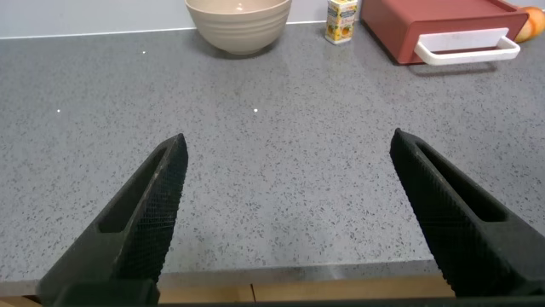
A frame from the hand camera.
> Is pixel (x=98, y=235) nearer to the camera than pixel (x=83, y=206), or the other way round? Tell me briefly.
Closer: pixel (x=98, y=235)
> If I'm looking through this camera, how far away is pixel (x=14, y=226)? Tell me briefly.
It's roughly 0.294m from the lens.
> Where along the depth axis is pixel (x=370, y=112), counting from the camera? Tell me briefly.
It's roughly 0.404m from the lens.
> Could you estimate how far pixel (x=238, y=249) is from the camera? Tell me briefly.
Roughly 0.268m.
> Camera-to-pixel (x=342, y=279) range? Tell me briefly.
0.265m, roughly.
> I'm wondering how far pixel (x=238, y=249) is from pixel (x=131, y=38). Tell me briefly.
About 0.558m.
